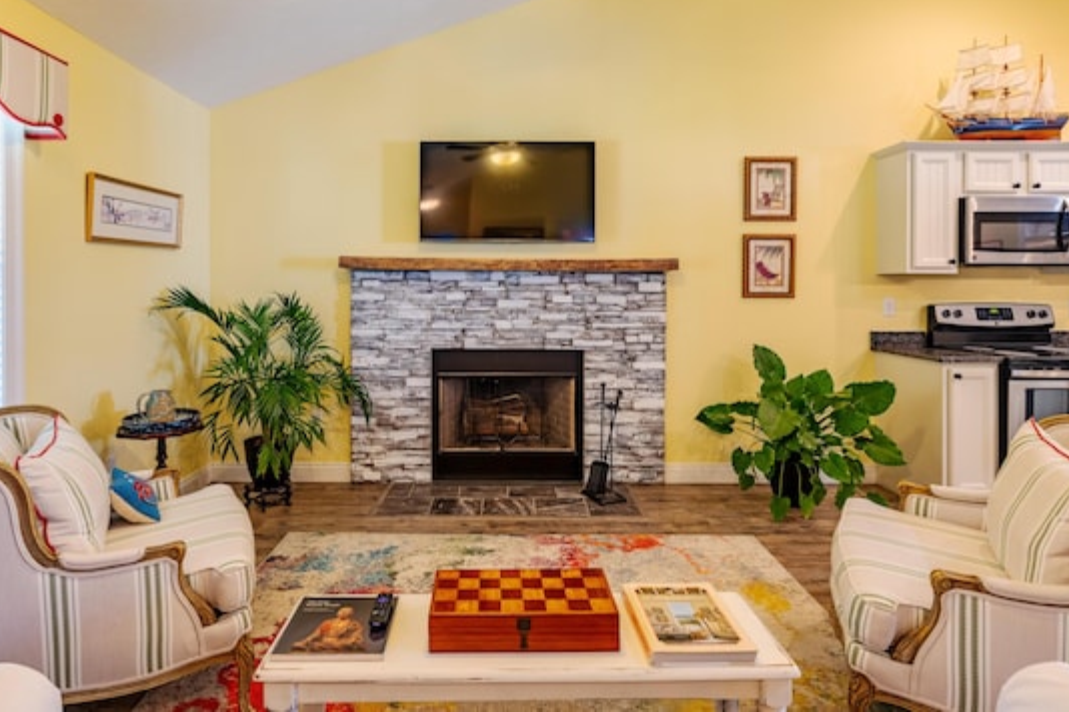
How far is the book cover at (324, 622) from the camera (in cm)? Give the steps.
Endpoints: (268, 654), (396, 598)
Actual size ≈ 34.7 cm
Size in the image = √((396 − 268)² + (654 − 598)²) = 140 px
Focal length ≈ 660 px
Distance = focal length × actual size / size in the image = 660 × 34.7 / 140 = 163.6 cm
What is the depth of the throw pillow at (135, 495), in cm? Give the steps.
Endpoints: (131, 473), (132, 522)
Actual size ≈ 18.0 cm
Size in the image = √((132 − 131)² + (522 − 473)²) = 49 px
Distance = focal length × actual size / size in the image = 660 × 18.0 / 49 = 242.4 cm
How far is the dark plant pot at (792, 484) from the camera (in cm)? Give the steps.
Endpoints: (792, 456), (792, 508)
Actual size ≈ 29.0 cm
Size in the image = 508 − 456 = 52 px
Distance = focal length × actual size / size in the image = 660 × 29.0 / 52 = 368.1 cm
